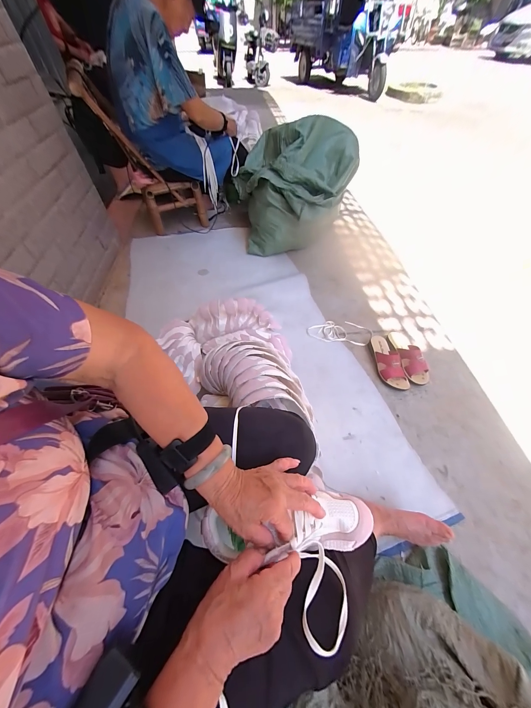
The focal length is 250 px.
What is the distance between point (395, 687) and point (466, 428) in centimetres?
66.8

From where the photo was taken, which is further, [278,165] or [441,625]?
[278,165]

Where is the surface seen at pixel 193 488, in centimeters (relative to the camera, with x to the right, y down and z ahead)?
(-8.2, 15.5, 28.5)

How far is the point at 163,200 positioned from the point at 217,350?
108.3cm

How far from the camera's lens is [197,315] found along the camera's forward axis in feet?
2.664

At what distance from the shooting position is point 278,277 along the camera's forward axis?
116.6 centimetres

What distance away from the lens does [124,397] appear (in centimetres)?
26.5

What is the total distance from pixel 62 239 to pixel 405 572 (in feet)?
4.298

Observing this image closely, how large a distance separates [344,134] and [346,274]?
1.987 feet

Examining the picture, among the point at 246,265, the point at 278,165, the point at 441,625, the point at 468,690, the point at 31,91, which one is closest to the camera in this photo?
the point at 468,690

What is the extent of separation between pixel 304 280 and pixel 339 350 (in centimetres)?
37.4

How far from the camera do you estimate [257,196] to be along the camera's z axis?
1128mm

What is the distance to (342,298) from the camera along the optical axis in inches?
43.33

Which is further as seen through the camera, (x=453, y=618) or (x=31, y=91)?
(x=31, y=91)

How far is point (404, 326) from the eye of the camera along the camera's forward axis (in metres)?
1.026

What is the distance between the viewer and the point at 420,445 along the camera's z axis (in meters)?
0.759

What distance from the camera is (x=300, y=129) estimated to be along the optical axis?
108.8 cm

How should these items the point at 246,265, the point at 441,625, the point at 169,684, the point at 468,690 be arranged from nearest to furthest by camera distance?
the point at 169,684 → the point at 468,690 → the point at 441,625 → the point at 246,265

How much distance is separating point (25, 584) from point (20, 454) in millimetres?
80

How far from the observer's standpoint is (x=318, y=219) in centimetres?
109.7

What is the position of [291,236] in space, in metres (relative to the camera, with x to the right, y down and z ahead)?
(0.125, -0.563, 1.182)

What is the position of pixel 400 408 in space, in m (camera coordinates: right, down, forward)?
(0.454, 0.182, 0.821)
